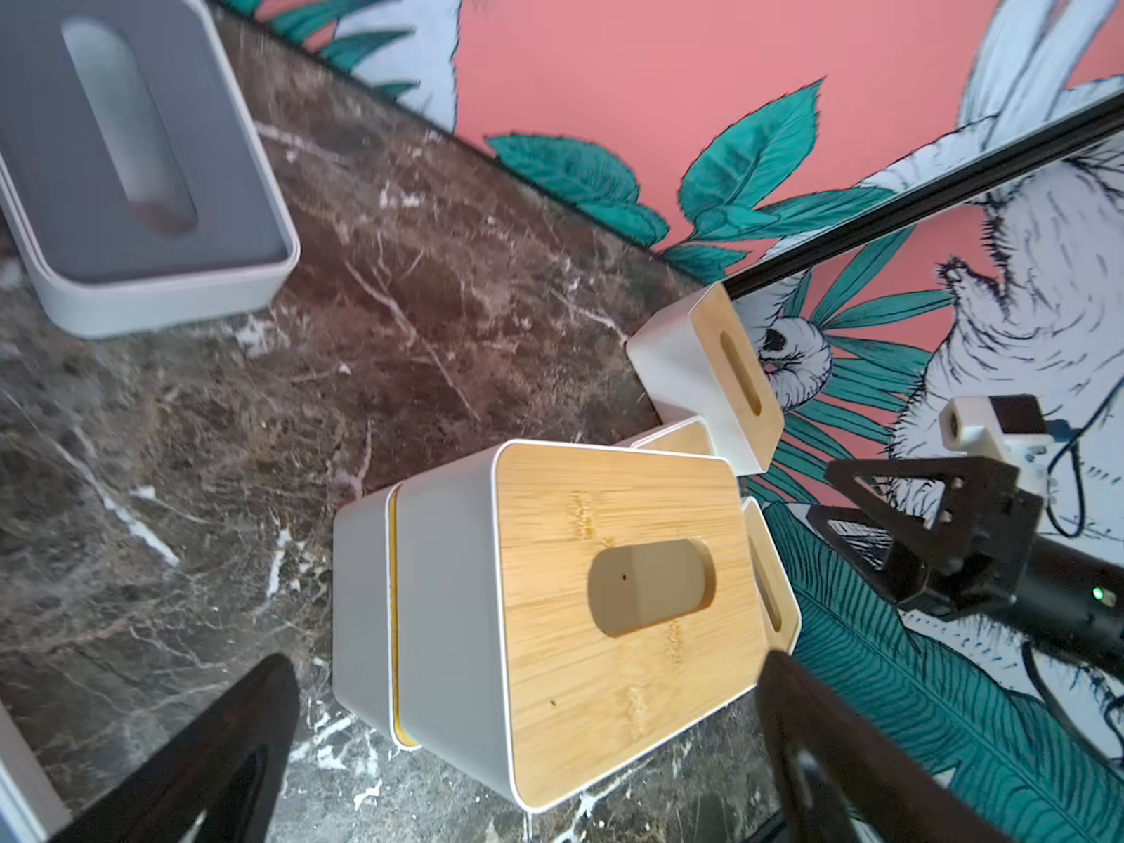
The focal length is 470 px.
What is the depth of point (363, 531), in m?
0.28
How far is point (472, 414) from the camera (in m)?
0.43
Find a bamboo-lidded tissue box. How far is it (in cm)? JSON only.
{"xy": [583, 627], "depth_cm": 20.2}
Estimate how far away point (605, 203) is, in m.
0.66
